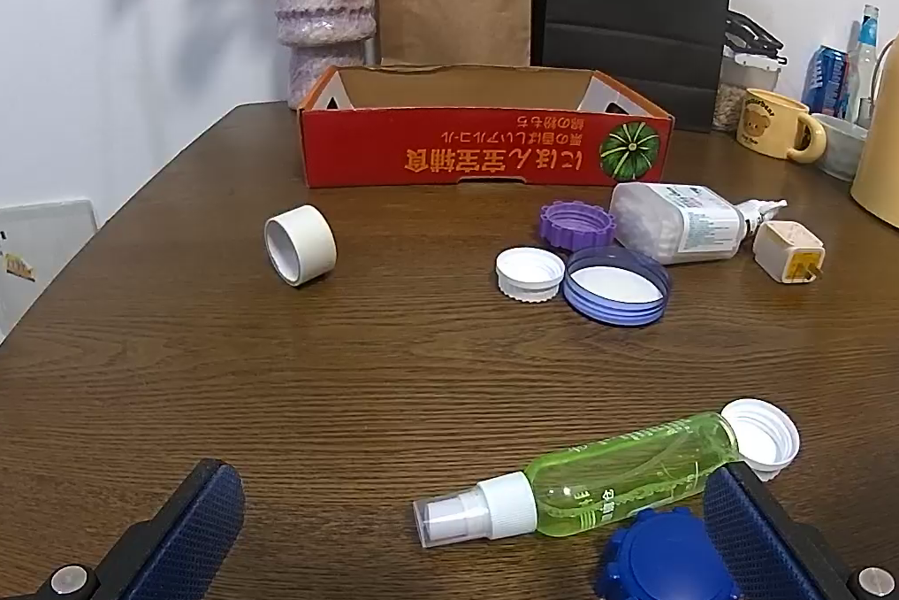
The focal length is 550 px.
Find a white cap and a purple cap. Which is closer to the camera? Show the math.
White cap: pixel (529, 272), depth ≈ 31.8 cm
Purple cap: pixel (575, 226), depth ≈ 36.6 cm
Comparison: 31.8 < 36.6
Closer: white cap
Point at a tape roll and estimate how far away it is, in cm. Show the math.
Position in the image: (300, 243)
Edge pixels: (284, 212), (317, 278)
Apparent size = √((317 − 284)² + (278 − 212)²) = 74 px
Actual size ≈ 4.4 cm
Depth = focal length × actual size ÷ apparent size = 550 × 4.4 ÷ 74 = 32.7 cm
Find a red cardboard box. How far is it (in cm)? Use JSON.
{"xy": [476, 150], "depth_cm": 44.3}
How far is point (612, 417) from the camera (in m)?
0.245
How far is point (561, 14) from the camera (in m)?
0.603
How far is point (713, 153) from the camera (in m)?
0.609
